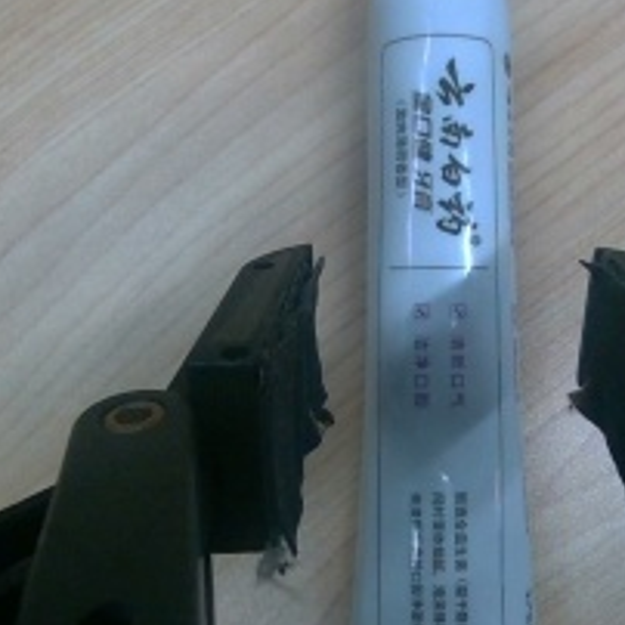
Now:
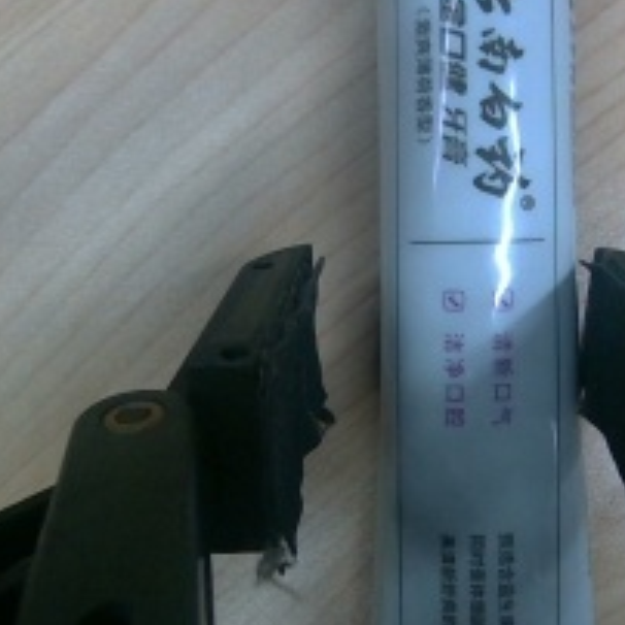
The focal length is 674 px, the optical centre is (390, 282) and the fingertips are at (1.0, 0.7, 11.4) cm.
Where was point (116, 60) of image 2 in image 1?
[165, 131]
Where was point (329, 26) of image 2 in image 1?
[330, 110]
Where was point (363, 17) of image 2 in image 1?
[357, 103]
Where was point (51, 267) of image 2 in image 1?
[104, 290]
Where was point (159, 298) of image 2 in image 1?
[190, 318]
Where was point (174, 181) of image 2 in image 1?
[206, 225]
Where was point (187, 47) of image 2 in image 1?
[220, 124]
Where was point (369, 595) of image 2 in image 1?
[352, 592]
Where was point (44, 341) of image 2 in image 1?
[94, 353]
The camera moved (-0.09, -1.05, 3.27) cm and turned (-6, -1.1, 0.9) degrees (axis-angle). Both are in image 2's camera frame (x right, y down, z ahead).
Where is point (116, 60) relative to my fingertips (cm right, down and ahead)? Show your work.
Same point in image 1: (165, 131)
Lens distortion: small
Corrected for the turn = (165, 131) rotated by (6, 1.1, -0.9) degrees = (170, 60)
Shift in x = 170 - 116 = 54 px
Pixels from centre = 170 - 390 = -220 px
Depth = (focal length * move right - pixels from centre * move ahead) / shift = (674 * (-0.09) - (-220) * 3.27) / 54 = (-60.66 - (-719.4)) / 54 = 658.74 / 54 = 12.2 cm
Right of the camera = (x - centre x) * depth / focal length = (116 - 390) * 12.2 / 674 = -5.0 cm
Down from the camera = (y - centre y) * depth / focal length = (60 - 282) * 12.2 / 674 = -4.0 cm
Offset = (right, down, depth) - fingertips = (-5.0, -4.0, 12.2) - (1.0, 0.7, 11.4) = (-6.0, -4.7, 0.8) cm
Would closing now pinch that exact spot? no
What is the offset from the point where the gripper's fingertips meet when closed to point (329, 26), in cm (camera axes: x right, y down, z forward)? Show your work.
Same point in image 1: (330, 110)
Lens distortion: small
Corrected for the turn = (330, 110) rotated by (6, 1.1, -0.9) degrees = (338, 34)
Shift in x = 338 - 329 = 9 px, too small to triangulate
Estimated depth ~ 12.1 cm
Right of the camera = (x - centre x) * depth / focal length = (329 - 390) * 12.1 / 674 = -1.1 cm
Down from the camera = (y - centre y) * depth / focal length = (26 - 282) * 12.1 / 674 = -4.6 cm
Offset = (right, down, depth) - fingertips = (-1.1, -4.6, 12.1) - (1.0, 0.7, 11.4) = (-2.1, -5.3, 0.7) cm
Would closing now pinch that exact spot? no
